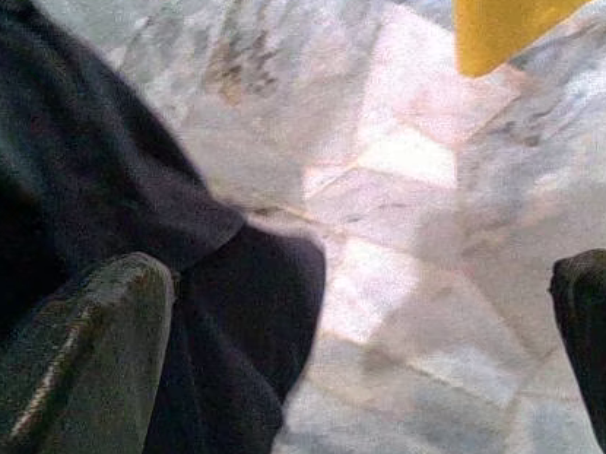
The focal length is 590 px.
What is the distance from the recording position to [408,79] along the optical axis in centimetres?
98.5

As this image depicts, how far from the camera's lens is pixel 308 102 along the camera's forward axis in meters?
1.00

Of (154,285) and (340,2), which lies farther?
(340,2)

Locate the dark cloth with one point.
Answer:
(21, 200)

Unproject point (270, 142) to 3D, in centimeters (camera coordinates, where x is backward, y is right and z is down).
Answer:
(-96.7, -5.0, -13.5)

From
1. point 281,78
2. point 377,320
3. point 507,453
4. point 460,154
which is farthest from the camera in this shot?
point 281,78

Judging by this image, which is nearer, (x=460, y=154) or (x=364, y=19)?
(x=460, y=154)

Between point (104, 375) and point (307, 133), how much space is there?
2.971ft

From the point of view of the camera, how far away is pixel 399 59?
3.331ft

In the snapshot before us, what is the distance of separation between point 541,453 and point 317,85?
0.67m

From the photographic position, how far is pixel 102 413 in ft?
0.24

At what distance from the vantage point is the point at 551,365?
69.9 cm

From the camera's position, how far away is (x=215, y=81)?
106.6 cm

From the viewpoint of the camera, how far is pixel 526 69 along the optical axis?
3.118 ft

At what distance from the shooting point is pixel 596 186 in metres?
0.81

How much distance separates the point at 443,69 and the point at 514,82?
0.395 ft

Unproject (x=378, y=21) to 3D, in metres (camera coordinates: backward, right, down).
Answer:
(-1.075, 0.139, -0.371)

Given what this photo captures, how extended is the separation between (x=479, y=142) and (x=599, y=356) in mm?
855
